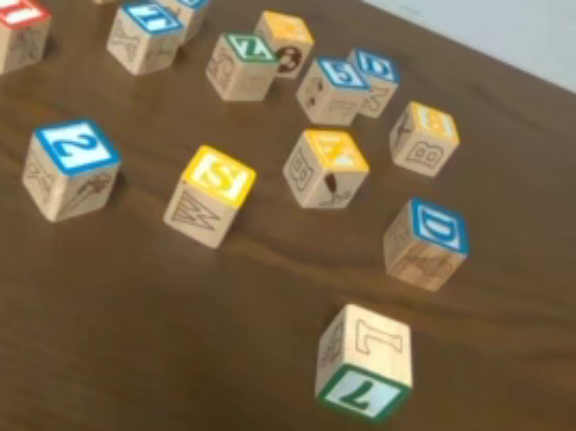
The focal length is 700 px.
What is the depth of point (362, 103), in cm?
45.2
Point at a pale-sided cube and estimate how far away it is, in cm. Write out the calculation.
Position in the image: (365, 367)
Opposite edges: (347, 413), (383, 316)
Span in the image = √((383 − 347)² + (413 − 316)²) = 103 px
Actual span ≈ 4.2 cm
Depth = focal length × actual span / span in the image = 700 × 4.2 / 103 = 28.5 cm
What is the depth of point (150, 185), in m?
0.347
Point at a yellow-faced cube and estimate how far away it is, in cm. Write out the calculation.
Position in the image: (217, 181)
Opposite edges: (187, 235), (230, 156)
Span in the image = √((230 − 187)² + (235 − 156)²) = 90 px
Actual span ≈ 4.2 cm
Depth = focal length × actual span / span in the image = 700 × 4.2 / 90 = 32.7 cm
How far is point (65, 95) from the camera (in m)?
0.376
